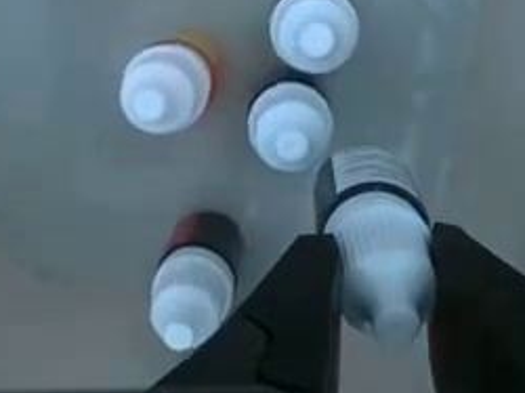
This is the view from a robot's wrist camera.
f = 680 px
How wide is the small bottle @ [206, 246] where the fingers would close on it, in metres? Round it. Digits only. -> 0.02
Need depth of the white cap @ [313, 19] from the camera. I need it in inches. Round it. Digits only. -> 6
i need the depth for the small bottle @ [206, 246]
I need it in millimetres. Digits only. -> 159
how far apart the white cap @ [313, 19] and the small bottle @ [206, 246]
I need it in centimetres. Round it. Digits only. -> 6
